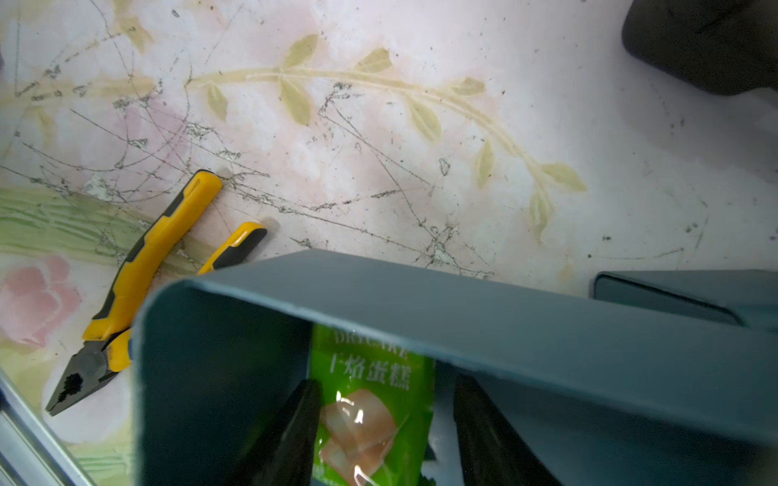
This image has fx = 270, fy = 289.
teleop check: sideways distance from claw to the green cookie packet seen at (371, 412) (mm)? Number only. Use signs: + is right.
-5
